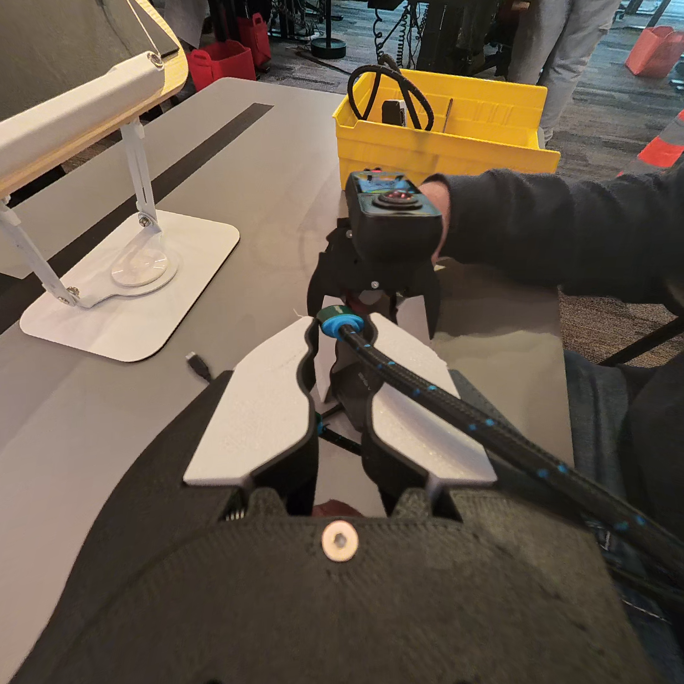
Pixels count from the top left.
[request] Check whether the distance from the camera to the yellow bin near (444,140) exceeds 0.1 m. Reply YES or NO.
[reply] YES
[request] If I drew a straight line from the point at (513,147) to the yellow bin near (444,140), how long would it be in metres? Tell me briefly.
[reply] Looks like 0.079 m.
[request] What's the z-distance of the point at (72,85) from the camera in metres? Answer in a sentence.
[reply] The depth is 0.213 m.
